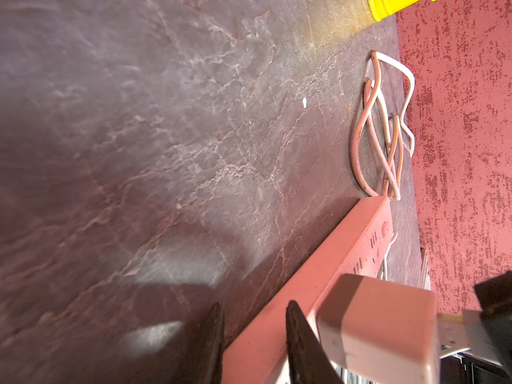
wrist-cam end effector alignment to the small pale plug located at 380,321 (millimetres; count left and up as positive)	(-56, -5)
